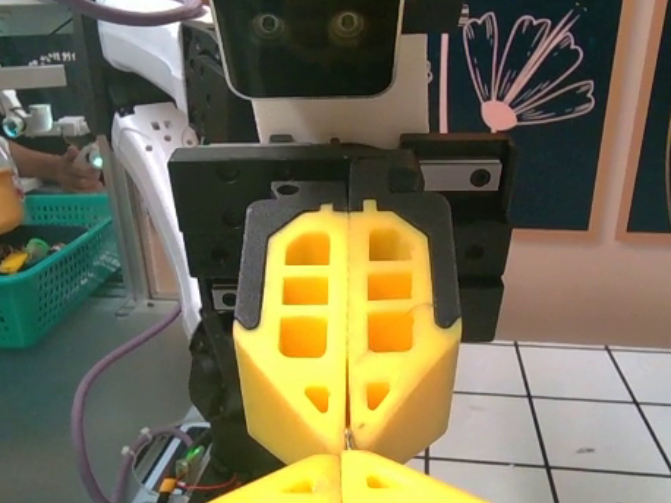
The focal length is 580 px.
**Is point (466,100) at a shallower depth than point (154,184)? Format: JSON**
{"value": false}

**Is point (506,386) at a shallower depth than point (224,118)? Format: JSON**
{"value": false}

**Is point (369,339) at a shallower depth than point (497,384)? Format: JSON**
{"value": true}

**Need depth of point (440,364) from the camera. (in centimeters) Format: JSON**
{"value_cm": 12.3}

**How far apart, point to point, are point (506,386) and point (369,339)? (in centimeters) Format: JSON**
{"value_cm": 50.4}

